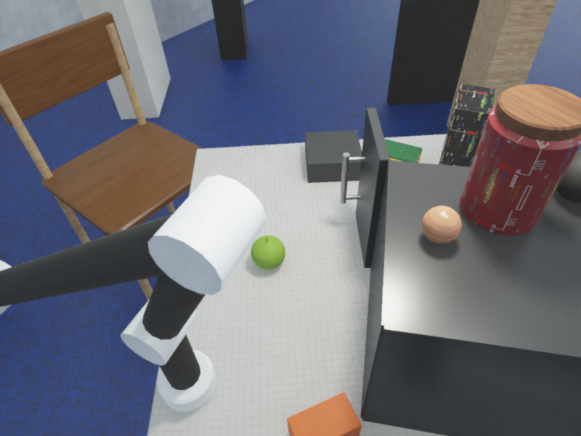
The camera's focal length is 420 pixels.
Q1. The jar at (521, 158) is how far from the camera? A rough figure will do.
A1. Approximately 39 cm.

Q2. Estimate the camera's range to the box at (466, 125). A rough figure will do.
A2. 81 cm or so.

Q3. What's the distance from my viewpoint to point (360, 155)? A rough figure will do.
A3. Depth: 87 cm.

